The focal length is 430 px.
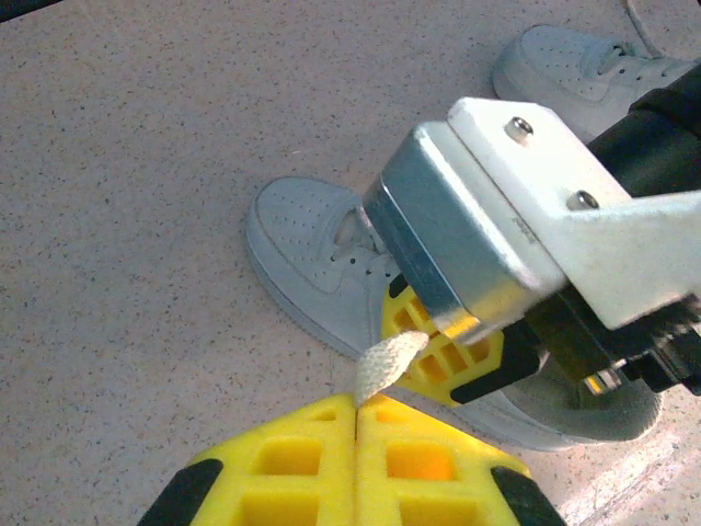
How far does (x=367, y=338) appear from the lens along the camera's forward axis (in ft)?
0.920

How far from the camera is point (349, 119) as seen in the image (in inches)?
15.50

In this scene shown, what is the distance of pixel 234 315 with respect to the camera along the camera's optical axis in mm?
330

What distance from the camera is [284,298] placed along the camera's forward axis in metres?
0.311

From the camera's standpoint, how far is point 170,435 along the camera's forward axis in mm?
300

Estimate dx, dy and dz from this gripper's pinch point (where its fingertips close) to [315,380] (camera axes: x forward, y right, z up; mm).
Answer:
(222, -27, -53)

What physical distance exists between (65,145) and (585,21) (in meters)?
0.528

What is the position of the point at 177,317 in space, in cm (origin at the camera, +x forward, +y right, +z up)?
(32.9, -13.3, -4.2)

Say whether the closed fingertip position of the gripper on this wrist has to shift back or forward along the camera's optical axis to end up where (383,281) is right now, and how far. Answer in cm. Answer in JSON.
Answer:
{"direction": "forward", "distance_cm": 17.5}

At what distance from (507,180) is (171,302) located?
31.1 cm

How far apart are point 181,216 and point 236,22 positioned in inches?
8.70

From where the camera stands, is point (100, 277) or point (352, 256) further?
point (100, 277)

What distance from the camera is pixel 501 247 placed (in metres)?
0.073

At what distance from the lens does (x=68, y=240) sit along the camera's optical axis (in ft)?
1.142

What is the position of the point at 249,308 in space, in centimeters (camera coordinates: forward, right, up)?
(33.2, -7.9, -3.6)

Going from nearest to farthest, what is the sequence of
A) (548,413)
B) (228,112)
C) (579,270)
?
(579,270) → (548,413) → (228,112)

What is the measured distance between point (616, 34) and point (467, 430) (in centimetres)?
42.6

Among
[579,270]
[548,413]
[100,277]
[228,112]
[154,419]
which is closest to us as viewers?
[579,270]

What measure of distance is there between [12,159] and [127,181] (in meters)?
0.107

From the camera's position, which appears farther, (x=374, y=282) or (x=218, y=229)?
(x=218, y=229)

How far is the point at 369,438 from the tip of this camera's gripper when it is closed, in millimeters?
23

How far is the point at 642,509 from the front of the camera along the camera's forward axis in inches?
11.40

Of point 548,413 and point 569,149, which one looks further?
point 548,413

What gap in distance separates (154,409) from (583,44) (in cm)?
44.1

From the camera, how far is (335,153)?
38.1cm

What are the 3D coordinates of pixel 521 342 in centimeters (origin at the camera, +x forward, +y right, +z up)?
(13.2, 5.3, -2.5)

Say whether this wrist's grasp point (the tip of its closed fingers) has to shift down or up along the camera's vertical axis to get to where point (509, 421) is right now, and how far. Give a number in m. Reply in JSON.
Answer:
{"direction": "down", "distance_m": 0.054}
